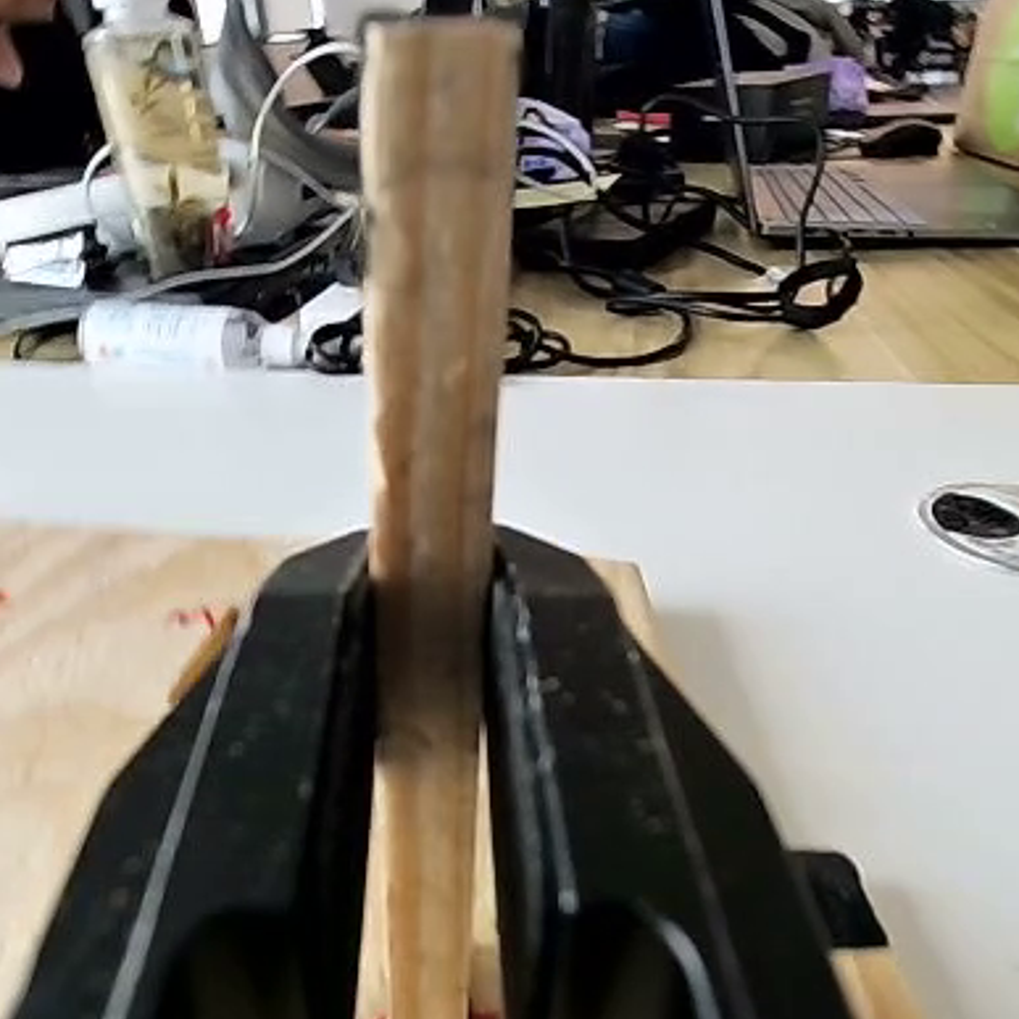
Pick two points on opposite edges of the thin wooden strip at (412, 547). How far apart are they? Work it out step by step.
Physical size ~ 1.3 cm
Edges: (368, 546), (494, 551)
Size in pixels = sqrt((494 - 368)**2 + (551 - 546)**2) = 126 px
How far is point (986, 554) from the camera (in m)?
0.251
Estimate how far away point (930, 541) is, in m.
0.260
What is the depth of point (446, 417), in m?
0.077
